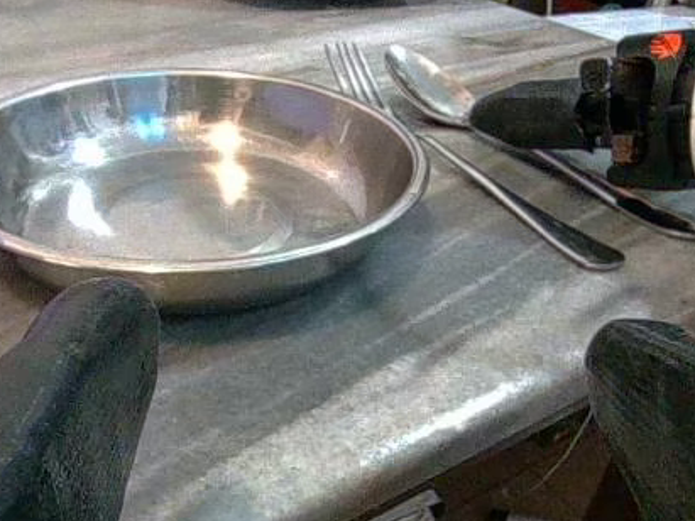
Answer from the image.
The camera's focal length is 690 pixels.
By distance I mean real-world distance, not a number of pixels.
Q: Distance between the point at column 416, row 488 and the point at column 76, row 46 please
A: 13.6 in
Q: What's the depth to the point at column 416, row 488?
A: 6.7 in
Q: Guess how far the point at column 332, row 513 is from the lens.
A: 6.1 in
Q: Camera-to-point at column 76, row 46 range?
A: 16.0 in
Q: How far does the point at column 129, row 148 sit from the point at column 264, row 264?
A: 4.4 in
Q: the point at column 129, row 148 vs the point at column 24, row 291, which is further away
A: the point at column 129, row 148
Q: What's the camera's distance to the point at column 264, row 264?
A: 7.0 in
